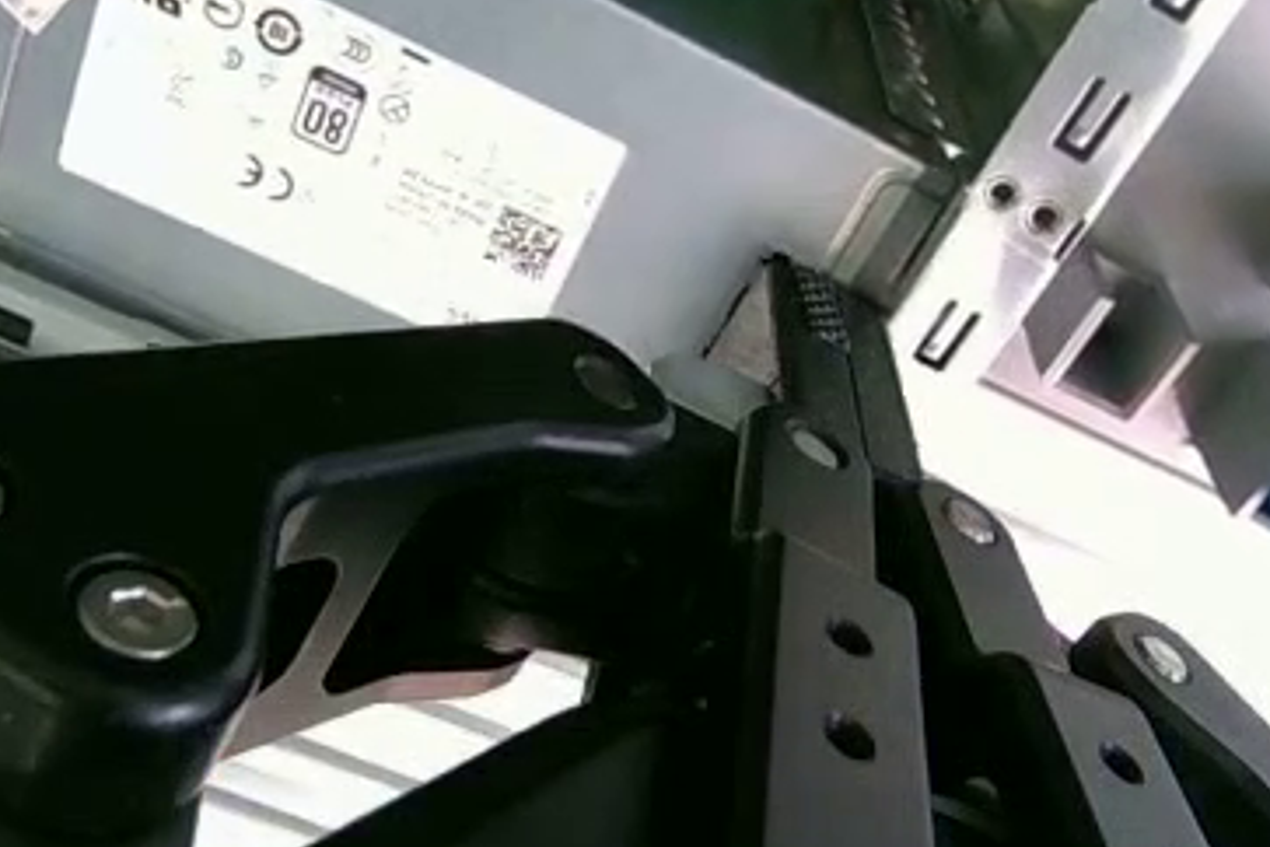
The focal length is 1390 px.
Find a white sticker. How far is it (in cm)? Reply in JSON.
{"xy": [253, 110], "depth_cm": 20.5}
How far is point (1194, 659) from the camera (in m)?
0.123
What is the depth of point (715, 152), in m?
0.205
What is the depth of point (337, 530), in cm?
9.6
